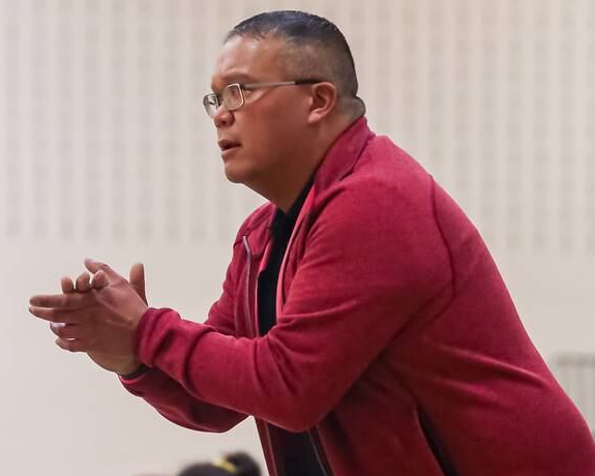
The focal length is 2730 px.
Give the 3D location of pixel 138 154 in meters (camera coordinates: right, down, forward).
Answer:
(-1.19, -0.62, 20.32)

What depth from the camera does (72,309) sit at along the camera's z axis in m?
4.52

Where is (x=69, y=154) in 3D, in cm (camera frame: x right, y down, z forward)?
(-169, -62, 2021)

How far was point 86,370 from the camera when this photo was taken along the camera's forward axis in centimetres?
1967

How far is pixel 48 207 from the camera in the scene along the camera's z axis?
20.1 meters

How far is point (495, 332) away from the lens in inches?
175

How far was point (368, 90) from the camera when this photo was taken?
20.6 meters

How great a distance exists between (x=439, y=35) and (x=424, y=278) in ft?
53.8

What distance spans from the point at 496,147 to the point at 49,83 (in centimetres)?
337

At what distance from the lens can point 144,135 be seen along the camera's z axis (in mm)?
20364

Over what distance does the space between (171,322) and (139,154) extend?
15896 mm

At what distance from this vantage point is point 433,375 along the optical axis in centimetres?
436

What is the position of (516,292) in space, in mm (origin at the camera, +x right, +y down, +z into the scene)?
(1612, 399, 20043)

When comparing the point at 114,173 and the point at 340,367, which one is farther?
the point at 114,173

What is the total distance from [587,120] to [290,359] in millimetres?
16396

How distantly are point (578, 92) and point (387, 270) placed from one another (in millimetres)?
16391

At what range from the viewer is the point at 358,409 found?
4425 millimetres

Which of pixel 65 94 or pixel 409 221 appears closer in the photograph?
pixel 409 221

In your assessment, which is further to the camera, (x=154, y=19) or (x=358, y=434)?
(x=154, y=19)

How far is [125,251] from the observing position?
65.6 ft

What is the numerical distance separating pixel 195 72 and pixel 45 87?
113 cm
